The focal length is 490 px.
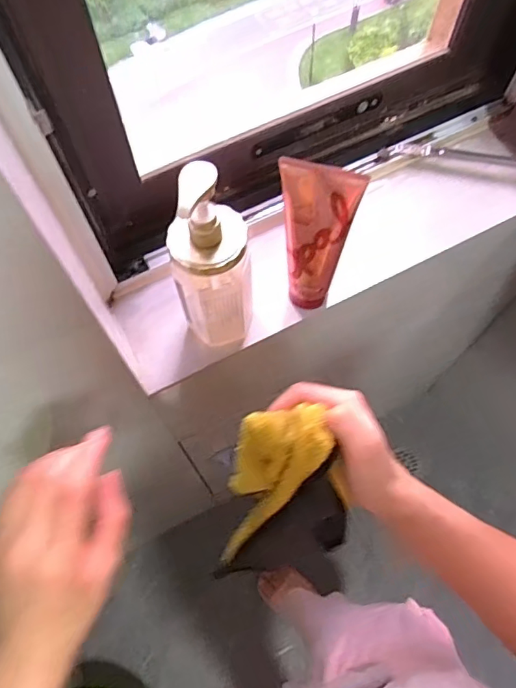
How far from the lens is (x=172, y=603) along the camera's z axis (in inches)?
51.17

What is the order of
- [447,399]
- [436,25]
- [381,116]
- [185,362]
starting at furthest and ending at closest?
[447,399]
[436,25]
[381,116]
[185,362]

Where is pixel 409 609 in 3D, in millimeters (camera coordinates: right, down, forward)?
(171, 301, 579)

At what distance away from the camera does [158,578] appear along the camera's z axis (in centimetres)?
131.9

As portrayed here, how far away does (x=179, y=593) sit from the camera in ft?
4.299

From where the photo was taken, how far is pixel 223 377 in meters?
1.204

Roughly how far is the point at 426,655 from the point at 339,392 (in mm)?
305

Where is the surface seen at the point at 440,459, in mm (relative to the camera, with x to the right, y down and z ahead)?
(559, 354, 1560)

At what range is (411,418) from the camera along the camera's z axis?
1590 mm

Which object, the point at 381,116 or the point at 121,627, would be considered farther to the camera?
the point at 121,627

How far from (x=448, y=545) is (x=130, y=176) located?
467mm

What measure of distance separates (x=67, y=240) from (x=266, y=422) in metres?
0.252

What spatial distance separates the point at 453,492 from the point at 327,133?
1.270 metres

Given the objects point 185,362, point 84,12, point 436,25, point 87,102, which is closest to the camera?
point 84,12

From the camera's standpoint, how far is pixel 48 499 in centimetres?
29.9

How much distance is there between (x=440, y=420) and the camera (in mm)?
1535

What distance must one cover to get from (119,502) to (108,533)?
2.1 cm

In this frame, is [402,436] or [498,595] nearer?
[498,595]

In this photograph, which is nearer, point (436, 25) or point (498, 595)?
point (498, 595)

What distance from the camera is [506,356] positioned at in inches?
48.66

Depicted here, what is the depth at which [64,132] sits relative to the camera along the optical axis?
444 millimetres

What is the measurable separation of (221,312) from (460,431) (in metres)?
1.219

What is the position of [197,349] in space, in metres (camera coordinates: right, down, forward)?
(-0.068, 0.005, 0.550)
